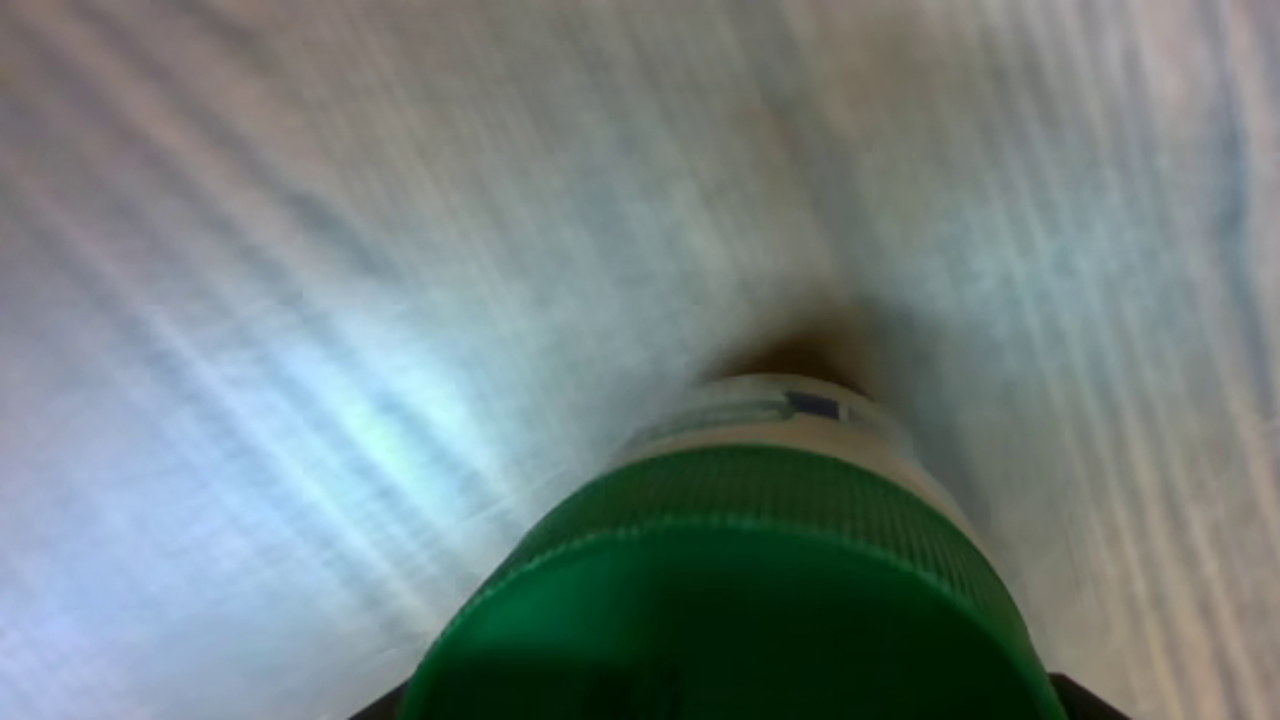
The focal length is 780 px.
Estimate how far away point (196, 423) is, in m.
0.17
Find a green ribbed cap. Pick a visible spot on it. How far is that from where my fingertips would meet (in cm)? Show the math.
Where the fingertips would meet: pixel (752, 708), depth ≈ 9.5 cm
Green ribbed cap: pixel (730, 678), depth ≈ 6.7 cm
Forward = object depth - fingertip depth = 6.7 - 9.5 = -2.8 cm
Right of the fingertips ≈ -0.2 cm
Down from the fingertips ≈ -1.3 cm
Distance = sqrt(forward^2 + right^2 + down^2) = sqrt((-2.8)^2 + (-0.2)^2 + (-1.3)^2) = 3.1 cm
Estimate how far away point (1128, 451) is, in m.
0.16
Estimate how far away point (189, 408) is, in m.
0.17
